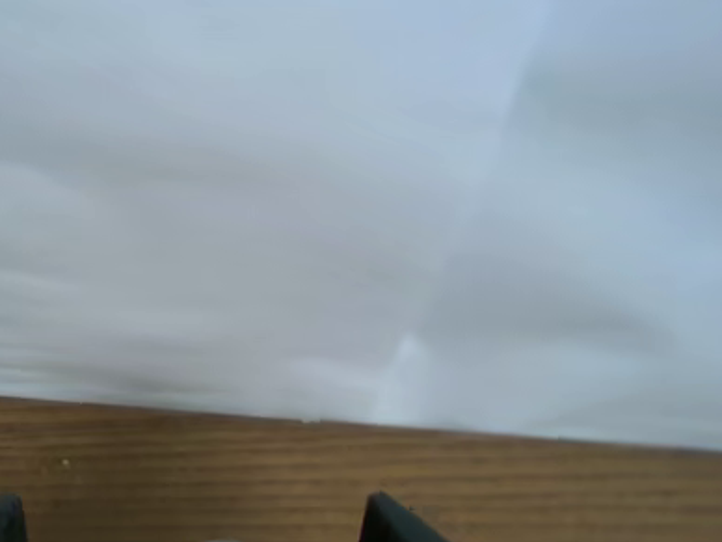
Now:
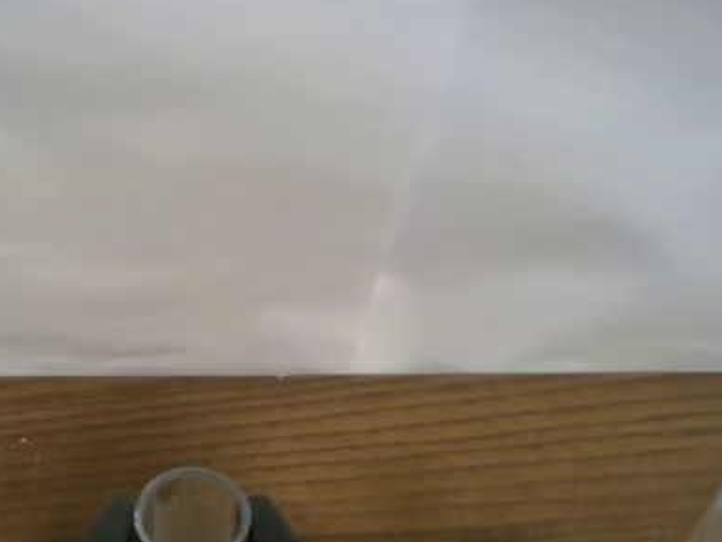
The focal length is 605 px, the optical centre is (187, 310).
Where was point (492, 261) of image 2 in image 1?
[511, 335]
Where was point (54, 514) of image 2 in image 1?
[91, 535]
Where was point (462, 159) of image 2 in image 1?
[489, 243]
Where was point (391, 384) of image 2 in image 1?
[408, 438]
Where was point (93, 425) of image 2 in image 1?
[130, 454]
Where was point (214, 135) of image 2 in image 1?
[265, 207]
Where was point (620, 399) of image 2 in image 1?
[626, 471]
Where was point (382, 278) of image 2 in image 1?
[407, 341]
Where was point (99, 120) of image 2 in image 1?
[162, 187]
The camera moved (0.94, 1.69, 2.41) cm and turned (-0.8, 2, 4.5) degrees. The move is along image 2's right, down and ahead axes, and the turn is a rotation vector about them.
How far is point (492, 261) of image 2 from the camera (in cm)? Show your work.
Same point in image 1: (511, 335)
Lens distortion: small
With the camera's turn undone = (511, 335) rotated by (0.8, -2, -4.5) degrees = (485, 302)
Disparity in y = 302 - 261 = 41 px
Pixels from centre = 302 - 310 = -8 px
Depth = (focal length × move down - pixels from centre × move ahead) / disparity = (605 × 1.69 - (-8) × 2.41) / 41 = (1022.45 - (-19.28)) / 41 = 1041.73 / 41 = 25.4 cm
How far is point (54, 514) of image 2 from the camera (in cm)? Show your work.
Same point in image 1: (91, 535)
Lens distortion: small
With the camera's turn undone = (91, 535) rotated by (0.8, -2, -4.5) degrees = (87, 534)
Disparity in x = 87 - 54 = 33 px
Pixels from centre = 87 - 187 = -100 px
Depth = (focal length × move right - pixels from centre × move ahead) / disparity = (605 × 0.94 - (-100) × 2.41) / 33 = (568.7 - (-241)) / 33 = 809.7 / 33 = 24.5 cm
